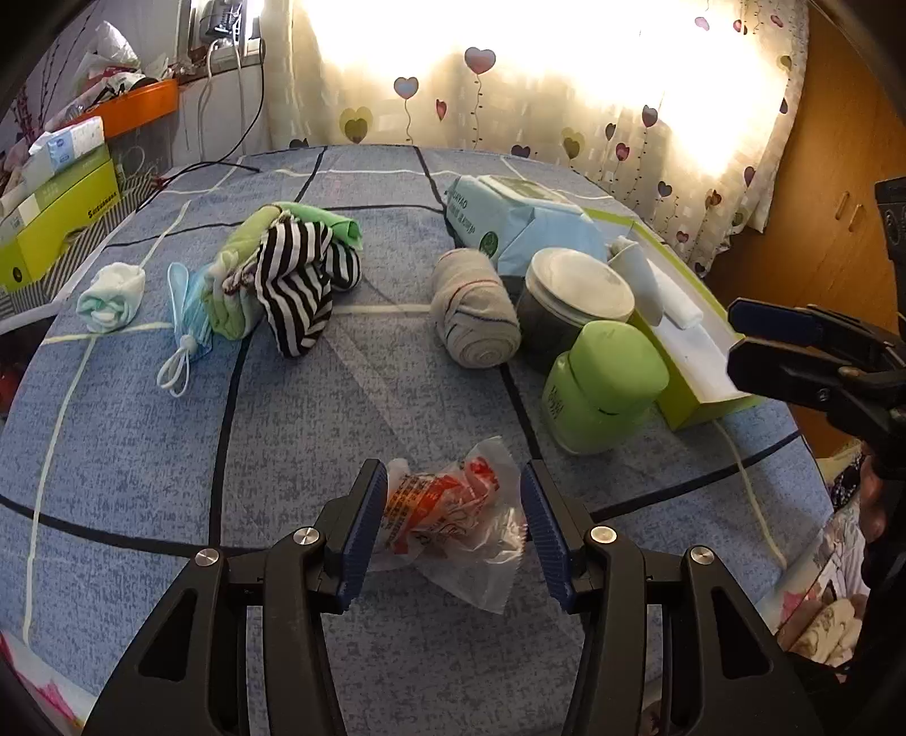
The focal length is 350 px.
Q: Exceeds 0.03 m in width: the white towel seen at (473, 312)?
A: yes
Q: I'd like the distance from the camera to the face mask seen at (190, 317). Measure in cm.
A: roughly 16.5 cm
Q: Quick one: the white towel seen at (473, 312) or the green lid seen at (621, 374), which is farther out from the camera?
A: the white towel
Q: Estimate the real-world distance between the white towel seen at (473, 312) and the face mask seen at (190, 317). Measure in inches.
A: roughly 6.7 in
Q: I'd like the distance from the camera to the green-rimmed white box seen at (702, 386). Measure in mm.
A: roughly 238 mm
